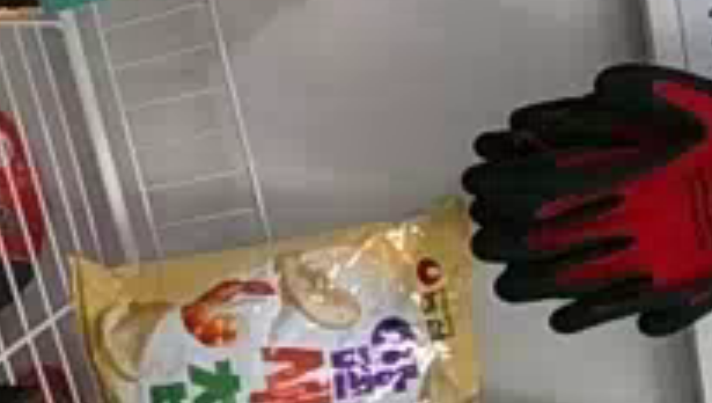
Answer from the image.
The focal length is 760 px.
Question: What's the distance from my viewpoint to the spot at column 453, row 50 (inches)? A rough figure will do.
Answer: 18 inches

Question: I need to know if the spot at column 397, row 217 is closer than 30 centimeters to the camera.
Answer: No

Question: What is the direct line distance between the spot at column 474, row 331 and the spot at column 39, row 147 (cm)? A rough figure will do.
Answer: 31 centimeters

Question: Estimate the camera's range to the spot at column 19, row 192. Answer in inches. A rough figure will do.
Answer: 19 inches

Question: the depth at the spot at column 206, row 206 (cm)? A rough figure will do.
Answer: 49 centimeters

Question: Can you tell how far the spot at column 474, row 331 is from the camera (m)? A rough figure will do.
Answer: 0.47 meters

